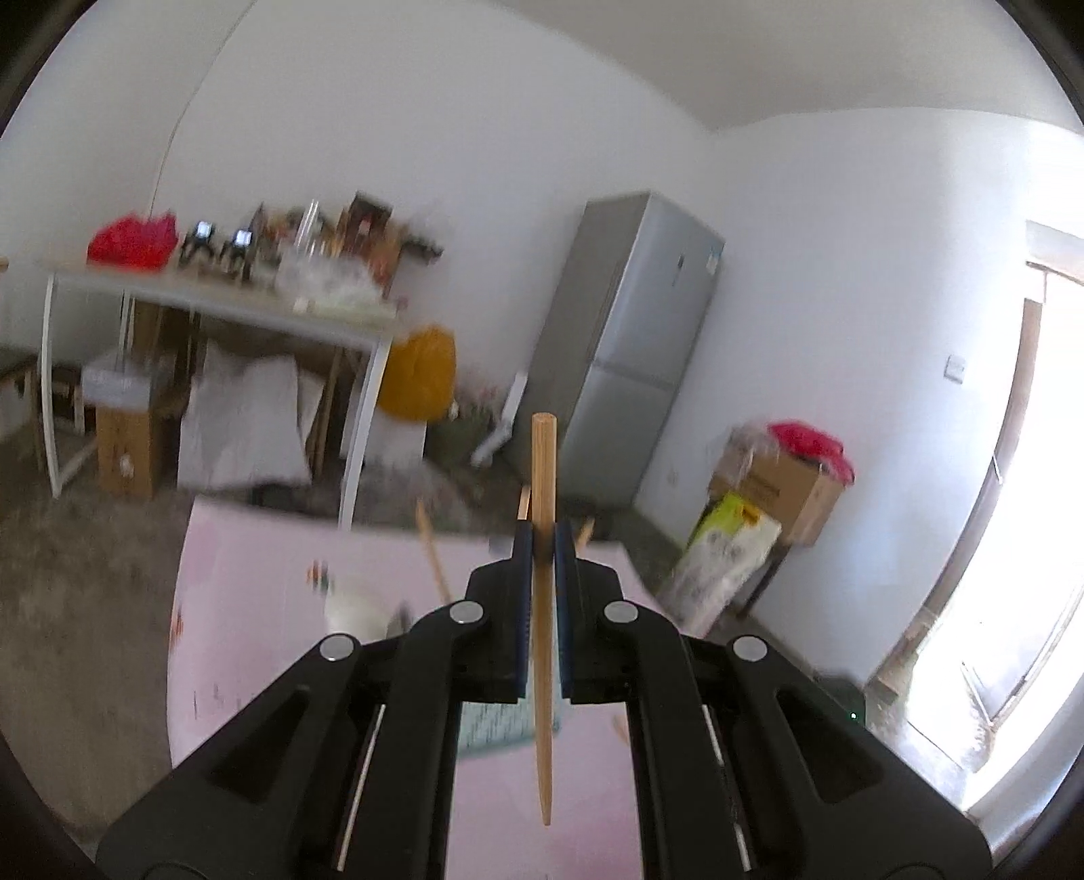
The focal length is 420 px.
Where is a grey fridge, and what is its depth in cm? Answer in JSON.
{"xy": [637, 279], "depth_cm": 182.5}
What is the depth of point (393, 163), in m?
1.703
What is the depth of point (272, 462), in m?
1.277
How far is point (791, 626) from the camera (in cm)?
139.0
